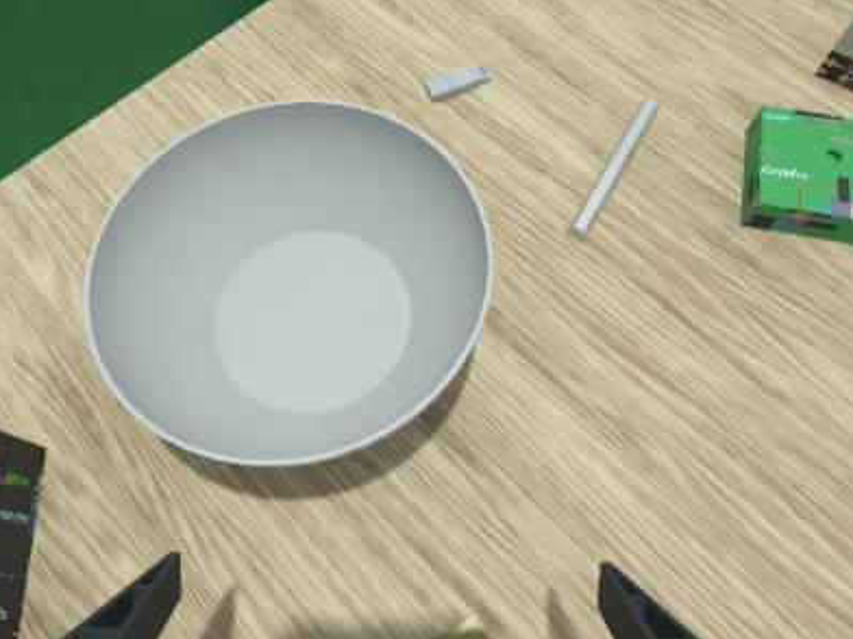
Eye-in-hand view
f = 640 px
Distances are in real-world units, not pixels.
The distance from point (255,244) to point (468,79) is 13.5 cm.
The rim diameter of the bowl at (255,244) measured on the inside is 14.3 cm.
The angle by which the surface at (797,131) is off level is 0°.
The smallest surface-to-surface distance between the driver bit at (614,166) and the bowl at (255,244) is 6.0 cm.
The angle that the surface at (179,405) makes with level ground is 59°.
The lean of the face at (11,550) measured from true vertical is 0°.
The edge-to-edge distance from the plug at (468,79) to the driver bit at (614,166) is 7.1 cm.
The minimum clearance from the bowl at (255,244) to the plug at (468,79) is 6.9 cm.
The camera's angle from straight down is 24°.
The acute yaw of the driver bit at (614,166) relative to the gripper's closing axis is 60°.
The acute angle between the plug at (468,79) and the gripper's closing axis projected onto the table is 23°.
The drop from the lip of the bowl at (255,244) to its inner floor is 5.1 cm.
